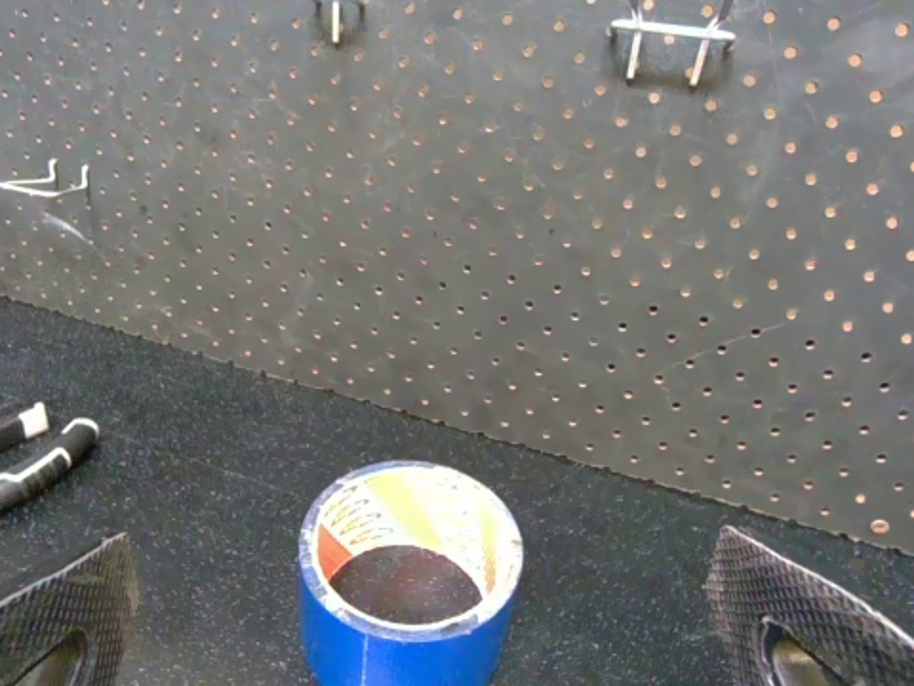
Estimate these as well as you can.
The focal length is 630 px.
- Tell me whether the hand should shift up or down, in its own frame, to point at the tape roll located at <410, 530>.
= down
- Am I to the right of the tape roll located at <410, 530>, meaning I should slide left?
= yes
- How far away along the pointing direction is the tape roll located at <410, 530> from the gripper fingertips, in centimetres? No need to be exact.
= 15
